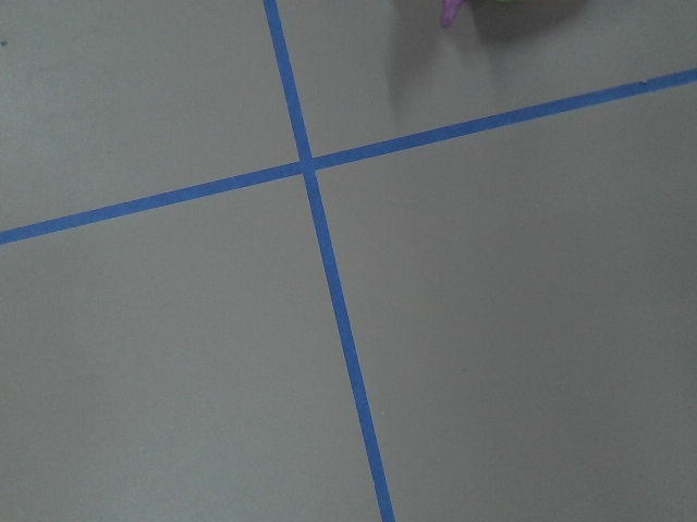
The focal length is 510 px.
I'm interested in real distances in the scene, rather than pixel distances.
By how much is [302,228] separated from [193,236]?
8.8 cm

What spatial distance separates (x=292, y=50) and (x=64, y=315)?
282mm

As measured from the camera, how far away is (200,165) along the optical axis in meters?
0.41

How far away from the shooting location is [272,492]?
40.8cm

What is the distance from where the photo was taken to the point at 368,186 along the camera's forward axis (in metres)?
0.40

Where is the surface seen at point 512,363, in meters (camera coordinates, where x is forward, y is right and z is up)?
(0.401, 0.130, -0.080)

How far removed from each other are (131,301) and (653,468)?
438mm

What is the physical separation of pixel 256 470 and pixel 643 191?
0.38 meters

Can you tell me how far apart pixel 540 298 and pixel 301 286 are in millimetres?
190

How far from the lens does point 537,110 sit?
0.40 m

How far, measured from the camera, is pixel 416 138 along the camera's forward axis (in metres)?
0.40

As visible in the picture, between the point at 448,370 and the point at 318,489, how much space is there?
0.14 metres

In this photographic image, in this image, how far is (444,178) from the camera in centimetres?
40.0

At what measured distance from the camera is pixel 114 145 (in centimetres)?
40.7

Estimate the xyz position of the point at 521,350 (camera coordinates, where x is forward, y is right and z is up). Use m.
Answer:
(0.401, 0.137, -0.070)

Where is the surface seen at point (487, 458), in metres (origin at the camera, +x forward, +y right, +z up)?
(0.403, 0.111, -0.156)

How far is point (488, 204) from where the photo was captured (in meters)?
0.40

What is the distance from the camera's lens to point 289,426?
0.41 m
